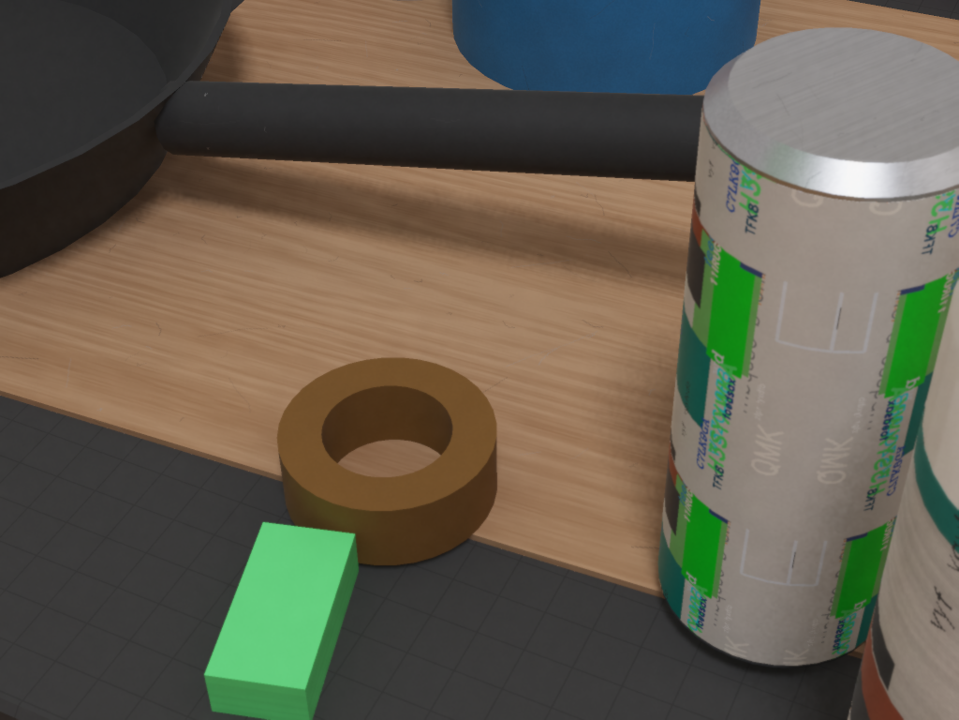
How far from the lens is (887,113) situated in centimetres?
26.2

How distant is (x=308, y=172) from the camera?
19.16 inches

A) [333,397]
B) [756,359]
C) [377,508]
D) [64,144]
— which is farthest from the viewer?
[64,144]

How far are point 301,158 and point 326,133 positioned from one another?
1.6 cm

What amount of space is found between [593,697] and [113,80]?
0.295m

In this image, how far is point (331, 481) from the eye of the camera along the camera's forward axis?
1.174 feet

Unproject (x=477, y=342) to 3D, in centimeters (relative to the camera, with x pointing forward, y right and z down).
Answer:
(42.4, -0.1, -0.5)

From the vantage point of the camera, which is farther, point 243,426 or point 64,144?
point 64,144

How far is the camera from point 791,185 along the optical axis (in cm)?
25.4

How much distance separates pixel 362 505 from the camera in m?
0.352

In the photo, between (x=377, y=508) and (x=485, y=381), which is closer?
(x=377, y=508)

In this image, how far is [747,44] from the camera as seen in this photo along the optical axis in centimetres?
53.1

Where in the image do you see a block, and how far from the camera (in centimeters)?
(283,623), 33.6 centimeters

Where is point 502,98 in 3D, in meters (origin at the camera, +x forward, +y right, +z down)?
(0.399, 0.006, -0.068)

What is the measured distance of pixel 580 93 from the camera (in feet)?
1.291

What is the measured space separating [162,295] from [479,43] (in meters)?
0.154

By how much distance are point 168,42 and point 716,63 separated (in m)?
0.189

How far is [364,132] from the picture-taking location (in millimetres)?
413
